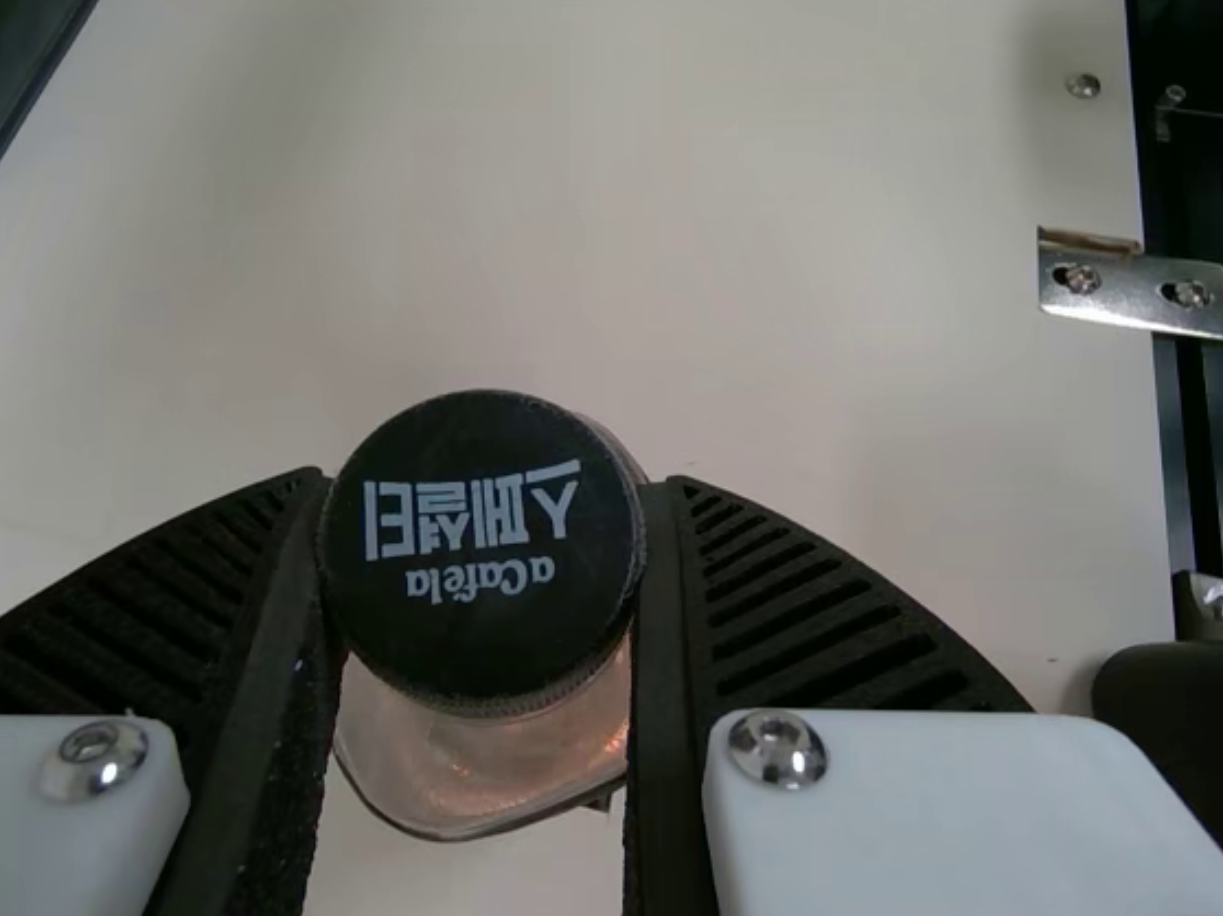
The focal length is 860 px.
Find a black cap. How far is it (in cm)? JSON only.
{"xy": [481, 529], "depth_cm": 10.4}
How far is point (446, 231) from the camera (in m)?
0.335
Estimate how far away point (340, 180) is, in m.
0.346
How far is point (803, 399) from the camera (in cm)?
30.2
